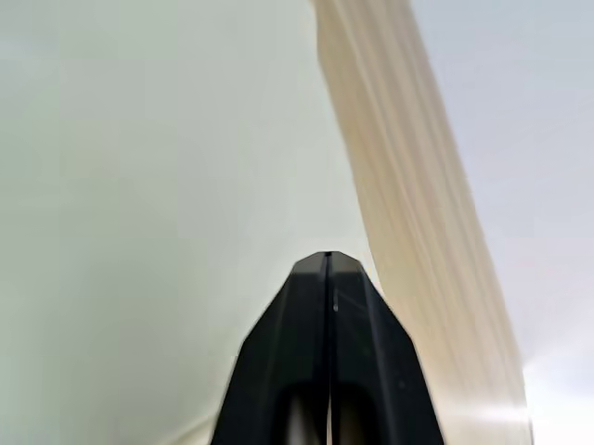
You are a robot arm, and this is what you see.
Prompt: distance camera the point at (421,378)
In cm, please. A rough figure will do. Don't use digits.
Response: six centimetres

Prompt: what is distance of the point at (433,415) to the camera
In cm, please. A rough figure will do. Don't use digits.
Response: five centimetres

